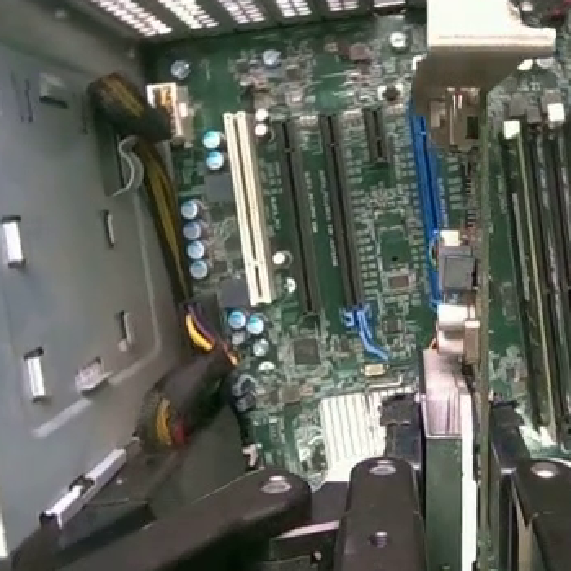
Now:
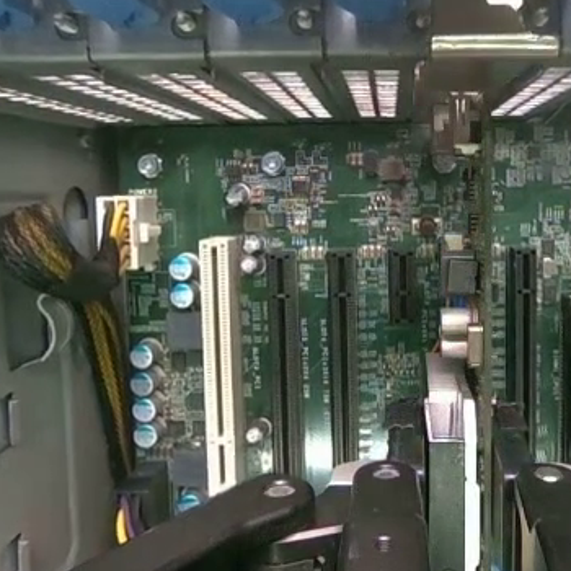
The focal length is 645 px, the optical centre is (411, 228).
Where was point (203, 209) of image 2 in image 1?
[222, 98]
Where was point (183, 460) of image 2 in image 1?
[228, 288]
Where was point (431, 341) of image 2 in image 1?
[404, 179]
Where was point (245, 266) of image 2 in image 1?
[259, 132]
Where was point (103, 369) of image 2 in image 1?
[162, 217]
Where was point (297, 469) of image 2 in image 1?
[315, 290]
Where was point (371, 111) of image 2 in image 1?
[337, 4]
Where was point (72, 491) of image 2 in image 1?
[152, 302]
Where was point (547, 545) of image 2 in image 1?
on the gripper
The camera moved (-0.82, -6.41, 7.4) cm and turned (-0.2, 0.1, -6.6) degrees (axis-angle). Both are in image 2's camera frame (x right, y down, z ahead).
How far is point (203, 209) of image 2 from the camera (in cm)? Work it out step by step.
Same point in image 1: (222, 98)
Lens distortion: small
Corrected for the turn = (222, 98) rotated by (0.2, -0.1, 6.6) degrees = (237, 75)
Shift in y = 75 - 209 = -134 px
Pixels from centre = 75 - 228 = -153 px
Depth = (focal length · move down - pixels from centre · move ahead) / shift = (645 · (-6.41) - (-153) · 7.4) / (-134) = (-4134.45 - (-1132.2)) / (-134) = -3002.25 / (-134) = 22.4 cm
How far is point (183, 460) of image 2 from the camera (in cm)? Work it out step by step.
Same point in image 1: (228, 288)
Lens distortion: small
Corrected for the turn = (228, 288) rotated by (0.2, -0.1, 6.6) degrees = (221, 264)
Shift in y = 264 - 460 = -196 px
Pixels from centre = 264 - 228 = 36 px
Depth = (focal length · move down - pixels from centre · move ahead) / shift = (645 · (-6.41) - 36 · 7.4) / (-196) = (-4134.45 - 266.4) / (-196) = -4400.85 / (-196) = 22.5 cm
